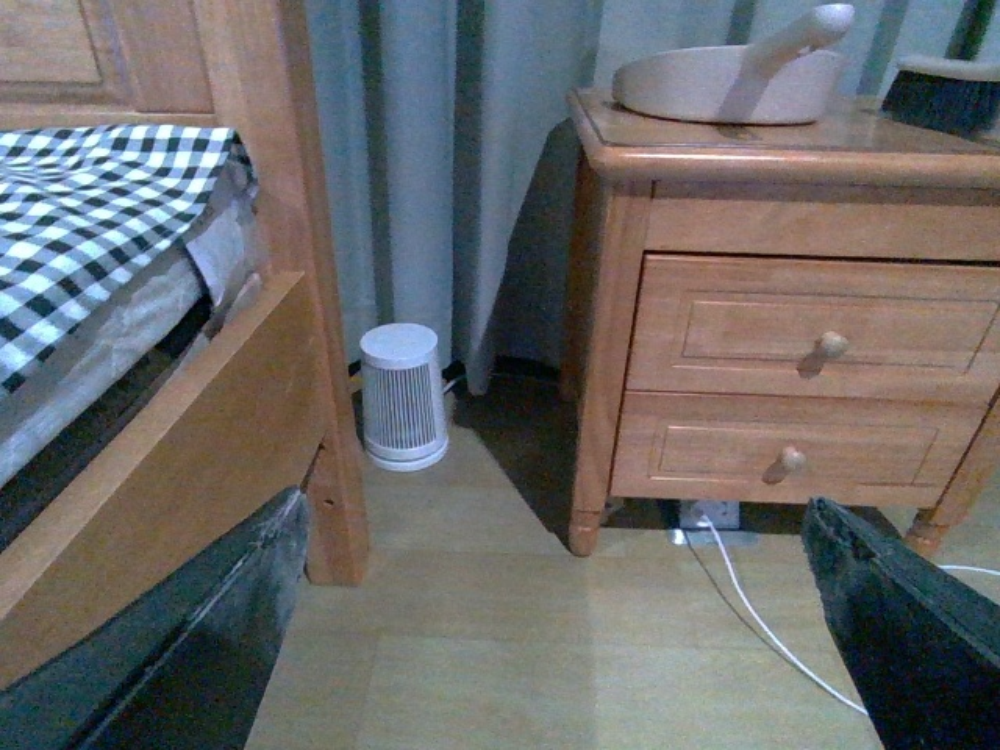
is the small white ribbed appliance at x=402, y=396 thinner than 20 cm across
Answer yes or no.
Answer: yes
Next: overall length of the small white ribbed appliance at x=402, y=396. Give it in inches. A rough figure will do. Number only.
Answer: 9
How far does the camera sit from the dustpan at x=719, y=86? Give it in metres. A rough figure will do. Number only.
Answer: 0.59
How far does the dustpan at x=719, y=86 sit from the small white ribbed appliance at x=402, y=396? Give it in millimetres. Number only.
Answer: 535
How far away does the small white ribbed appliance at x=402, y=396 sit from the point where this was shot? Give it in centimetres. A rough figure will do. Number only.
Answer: 87
